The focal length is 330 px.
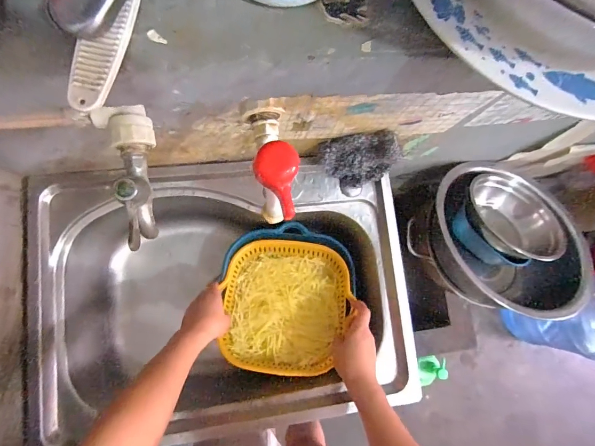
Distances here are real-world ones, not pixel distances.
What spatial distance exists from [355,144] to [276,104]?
0.252 metres

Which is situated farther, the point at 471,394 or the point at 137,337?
the point at 471,394

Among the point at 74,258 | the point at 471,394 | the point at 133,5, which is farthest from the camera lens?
the point at 471,394

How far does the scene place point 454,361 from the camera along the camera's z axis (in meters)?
1.364

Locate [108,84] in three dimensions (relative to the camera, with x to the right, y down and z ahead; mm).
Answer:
(-79, -58, 138)

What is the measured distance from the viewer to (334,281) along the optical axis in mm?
664

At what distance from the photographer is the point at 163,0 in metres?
0.152

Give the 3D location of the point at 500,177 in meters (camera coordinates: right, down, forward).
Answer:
(0.442, -0.099, 0.722)

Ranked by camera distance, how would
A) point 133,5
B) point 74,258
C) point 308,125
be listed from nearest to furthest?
point 133,5 → point 308,125 → point 74,258

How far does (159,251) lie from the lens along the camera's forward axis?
679 mm

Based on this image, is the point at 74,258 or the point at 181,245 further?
the point at 181,245

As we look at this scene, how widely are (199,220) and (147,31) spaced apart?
0.591m

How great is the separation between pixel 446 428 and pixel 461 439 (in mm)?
75

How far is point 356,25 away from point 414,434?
1.711 metres

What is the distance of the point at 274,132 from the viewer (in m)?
0.283

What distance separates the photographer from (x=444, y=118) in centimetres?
48.2

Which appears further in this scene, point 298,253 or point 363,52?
point 298,253

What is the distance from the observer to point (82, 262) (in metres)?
0.576

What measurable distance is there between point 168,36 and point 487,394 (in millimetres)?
1754

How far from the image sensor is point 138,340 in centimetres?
64.2

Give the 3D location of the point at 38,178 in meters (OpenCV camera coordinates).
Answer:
(-0.402, -0.069, 0.515)

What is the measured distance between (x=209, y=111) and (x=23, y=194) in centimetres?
34.6

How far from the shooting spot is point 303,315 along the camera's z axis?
0.633 m
